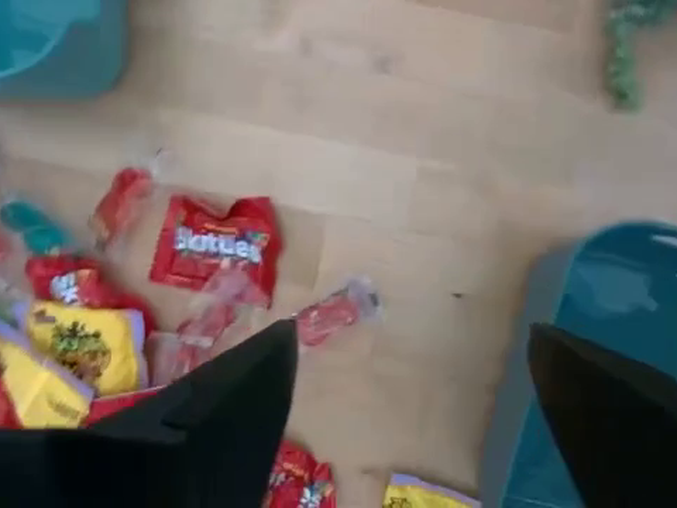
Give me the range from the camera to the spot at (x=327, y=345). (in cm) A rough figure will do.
30 centimetres
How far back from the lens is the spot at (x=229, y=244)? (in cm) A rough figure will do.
28 centimetres
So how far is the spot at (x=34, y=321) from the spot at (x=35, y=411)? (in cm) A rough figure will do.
6 centimetres
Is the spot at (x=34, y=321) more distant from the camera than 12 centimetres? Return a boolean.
True
